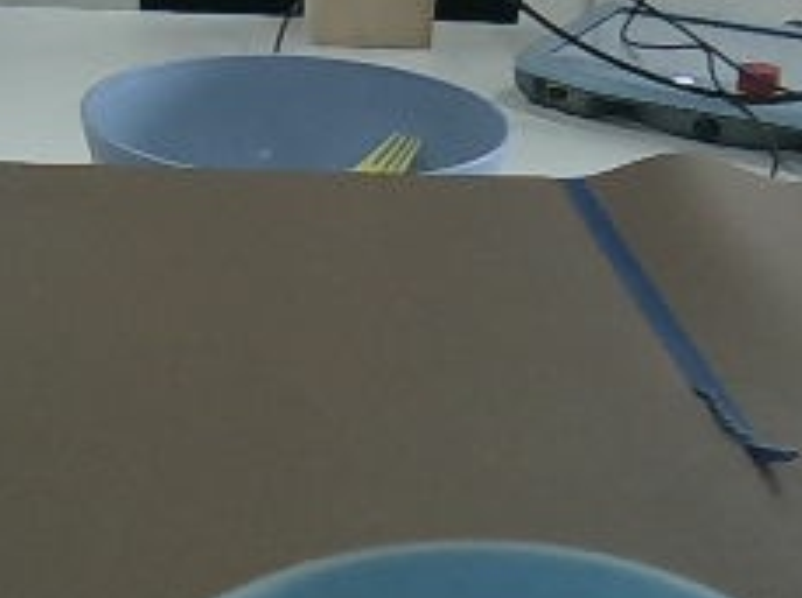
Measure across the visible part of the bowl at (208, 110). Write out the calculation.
Actual size ≈ 19.6 cm
Opposite edges: (82, 110), (505, 117)
Apparent size = √((505 - 82)² + (117 - 110)²) = 423 px
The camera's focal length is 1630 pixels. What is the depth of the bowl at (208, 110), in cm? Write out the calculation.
Depth = focal length × actual size / apparent size = 1630 × 19.6 / 423 = 75.5 cm
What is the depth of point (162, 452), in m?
0.44
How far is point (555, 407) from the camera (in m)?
0.48
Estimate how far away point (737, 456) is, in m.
0.46
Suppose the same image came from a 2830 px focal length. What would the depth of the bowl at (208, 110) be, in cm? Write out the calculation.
Depth = focal length × actual size / apparent size = 2830 × 19.6 / 423 = 131.1 cm
